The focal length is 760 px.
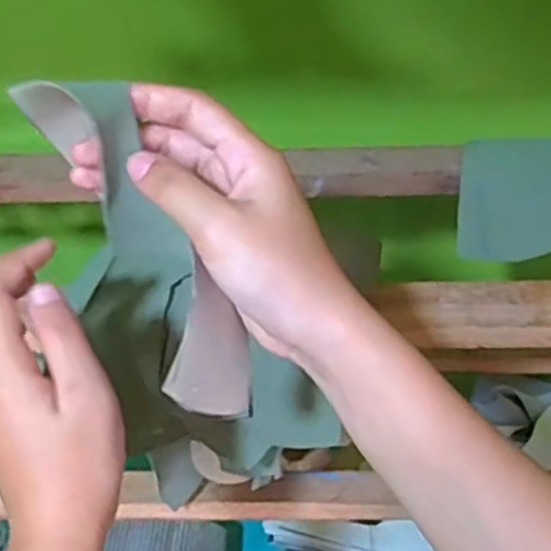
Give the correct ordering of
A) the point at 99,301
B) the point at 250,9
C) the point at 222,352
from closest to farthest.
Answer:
the point at 222,352, the point at 99,301, the point at 250,9

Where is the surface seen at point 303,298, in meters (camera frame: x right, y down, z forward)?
(0.011, 0.009, 0.295)

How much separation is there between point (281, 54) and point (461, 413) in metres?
0.499

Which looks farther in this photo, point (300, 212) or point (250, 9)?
point (250, 9)

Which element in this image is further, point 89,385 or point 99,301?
point 99,301

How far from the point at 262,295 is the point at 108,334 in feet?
0.544

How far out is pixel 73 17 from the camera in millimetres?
722

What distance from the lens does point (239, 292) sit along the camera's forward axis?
0.295 m

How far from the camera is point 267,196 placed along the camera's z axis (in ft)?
0.978

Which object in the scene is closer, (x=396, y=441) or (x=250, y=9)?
(x=396, y=441)

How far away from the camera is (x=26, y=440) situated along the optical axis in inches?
12.10

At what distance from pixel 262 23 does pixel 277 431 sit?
0.411 m

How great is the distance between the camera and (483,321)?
1.467 feet

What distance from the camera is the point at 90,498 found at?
1.004 feet

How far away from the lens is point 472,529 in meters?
0.297

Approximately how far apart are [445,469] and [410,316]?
16.6cm

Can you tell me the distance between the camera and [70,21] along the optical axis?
2.376ft

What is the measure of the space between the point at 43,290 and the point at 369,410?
147 millimetres

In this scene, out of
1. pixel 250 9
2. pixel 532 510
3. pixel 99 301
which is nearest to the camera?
pixel 532 510

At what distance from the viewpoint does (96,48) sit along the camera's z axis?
0.737 metres

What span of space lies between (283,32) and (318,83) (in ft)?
0.199

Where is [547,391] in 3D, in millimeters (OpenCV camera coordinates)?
(328, 139, 888)

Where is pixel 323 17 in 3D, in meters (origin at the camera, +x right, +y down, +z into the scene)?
(0.045, -0.234, 0.702)
